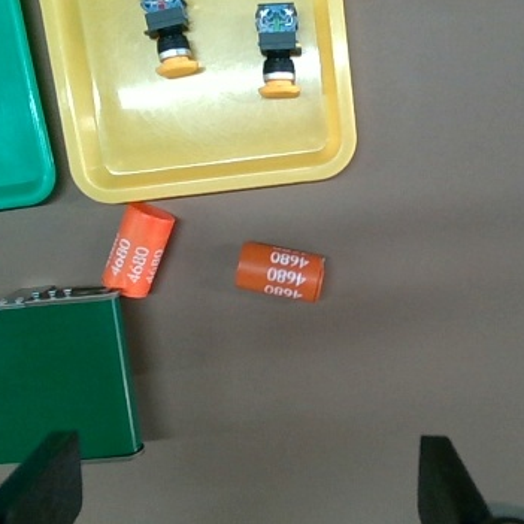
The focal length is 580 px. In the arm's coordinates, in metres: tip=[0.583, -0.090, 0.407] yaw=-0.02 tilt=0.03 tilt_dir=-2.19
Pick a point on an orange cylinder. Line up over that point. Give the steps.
Orange cylinder: pixel (275, 270)
Spot straight below the gripper: (284, 242)
Gap right in the picture ≈ -0.009 m
Gap up in the picture ≈ -0.022 m
Picture right, in the arm's axes = (cos(yaw), sin(yaw)) = (cos(-0.02), sin(-0.02)) = (1.000, -0.020)
Picture up, in the arm's axes = (-sin(yaw), cos(yaw)) = (0.020, 1.000)
Move = gap right × picture right + gap up × picture up = -0.009 × (1.000, -0.020) + (-0.022) × (0.020, 1.000) = (-0.009, -0.022) m
Goal = tip + move = (0.583, -0.090) + (-0.009, -0.022) = (0.574, -0.112) m
Length of the move = √((-0.009)² + (-0.022)²) = 0.024 m
Lined up to begin with (within 0.02 m)? 0.024 ≥ 0.02, so no
